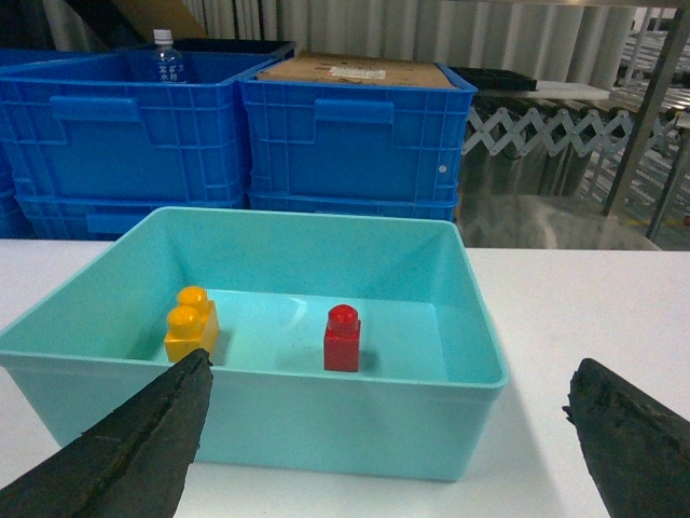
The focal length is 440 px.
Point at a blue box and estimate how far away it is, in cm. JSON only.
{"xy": [325, 414], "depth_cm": 26.0}
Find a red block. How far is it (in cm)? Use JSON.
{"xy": [342, 340], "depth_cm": 36.3}
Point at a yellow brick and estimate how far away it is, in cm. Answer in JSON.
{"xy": [192, 327], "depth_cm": 35.6}
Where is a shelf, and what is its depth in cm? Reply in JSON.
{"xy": [647, 120], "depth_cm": 98.7}
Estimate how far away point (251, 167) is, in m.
0.621
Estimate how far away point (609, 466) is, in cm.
8.6
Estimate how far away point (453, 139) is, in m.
0.590
